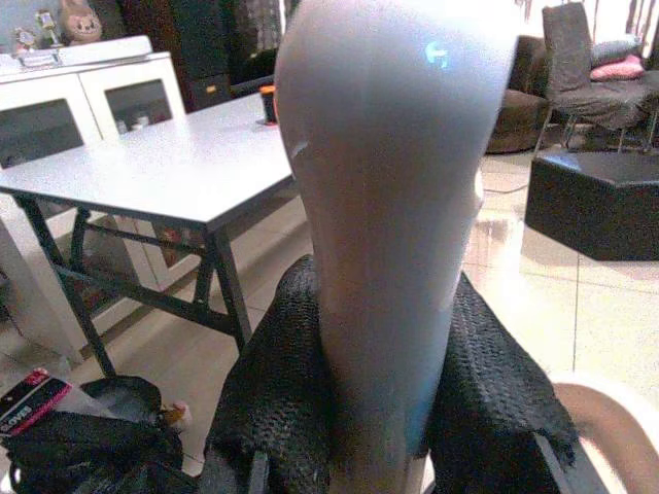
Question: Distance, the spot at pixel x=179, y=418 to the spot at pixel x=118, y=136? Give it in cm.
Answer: ~71.1cm

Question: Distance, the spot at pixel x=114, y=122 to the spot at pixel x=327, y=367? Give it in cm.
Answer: ~149.6cm

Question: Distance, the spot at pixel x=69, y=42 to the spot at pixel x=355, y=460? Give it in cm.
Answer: ~182.9cm

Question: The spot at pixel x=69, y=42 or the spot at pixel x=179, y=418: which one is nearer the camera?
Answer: The spot at pixel x=179, y=418

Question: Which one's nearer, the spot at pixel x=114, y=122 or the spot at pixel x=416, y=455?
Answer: The spot at pixel x=416, y=455

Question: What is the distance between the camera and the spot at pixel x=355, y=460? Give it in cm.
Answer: ~7.0cm

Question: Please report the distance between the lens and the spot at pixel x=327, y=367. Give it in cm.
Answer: ~6.4cm

